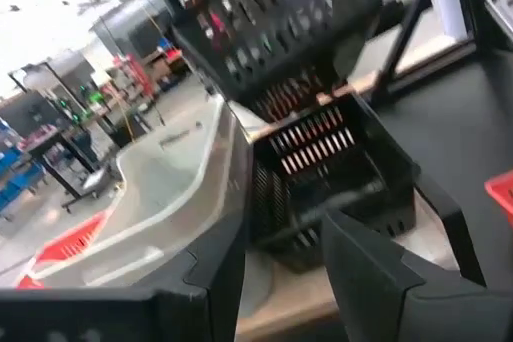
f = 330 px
Input: Lateral offset direction of the black basket at x=333, y=163 relative to the TCP: left or right? Reply in plain English.
Output: The black basket at x=333, y=163? right.
Input: If I'm looking through this camera, how far away is the black basket at x=333, y=163? Answer in mm. Reply in plain English.
Output: 323 mm or so.
